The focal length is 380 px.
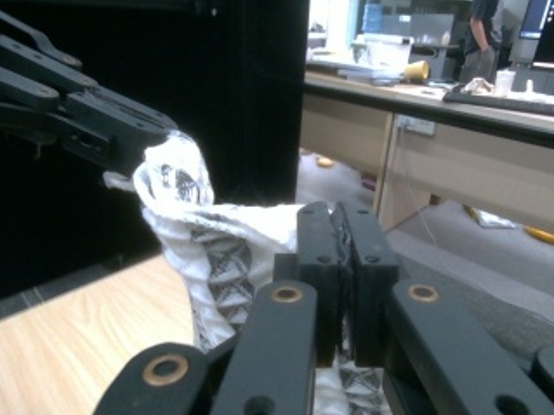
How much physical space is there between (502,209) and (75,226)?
1.555 meters

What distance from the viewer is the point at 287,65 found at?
1.394 meters

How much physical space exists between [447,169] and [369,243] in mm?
1657

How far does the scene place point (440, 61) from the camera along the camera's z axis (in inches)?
92.12

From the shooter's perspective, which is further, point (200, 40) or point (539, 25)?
point (539, 25)

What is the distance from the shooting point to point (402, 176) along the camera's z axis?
68.98 inches

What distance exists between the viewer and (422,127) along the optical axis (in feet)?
5.231

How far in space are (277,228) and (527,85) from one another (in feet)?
6.961

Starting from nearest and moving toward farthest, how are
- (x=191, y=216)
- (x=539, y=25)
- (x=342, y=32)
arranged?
(x=191, y=216) < (x=539, y=25) < (x=342, y=32)

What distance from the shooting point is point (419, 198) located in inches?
81.39

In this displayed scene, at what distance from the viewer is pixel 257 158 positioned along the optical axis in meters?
1.642

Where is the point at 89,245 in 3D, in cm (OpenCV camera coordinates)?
(-61.6, 12.6, 127.3)

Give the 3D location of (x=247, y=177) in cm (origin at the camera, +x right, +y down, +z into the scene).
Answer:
(-12.8, -13.1, 168.6)

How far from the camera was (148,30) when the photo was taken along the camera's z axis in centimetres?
122.9

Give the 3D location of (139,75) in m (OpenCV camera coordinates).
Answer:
(-0.450, -0.435, 1.264)

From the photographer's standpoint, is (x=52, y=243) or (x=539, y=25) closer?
(x=52, y=243)

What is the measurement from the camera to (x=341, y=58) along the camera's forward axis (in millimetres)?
2105

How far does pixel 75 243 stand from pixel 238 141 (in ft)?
2.363

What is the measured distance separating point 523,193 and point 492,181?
0.391 ft

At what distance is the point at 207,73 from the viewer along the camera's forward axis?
1.412m

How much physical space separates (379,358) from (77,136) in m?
0.139

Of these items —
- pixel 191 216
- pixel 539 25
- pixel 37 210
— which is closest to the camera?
pixel 191 216

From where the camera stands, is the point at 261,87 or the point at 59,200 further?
the point at 261,87
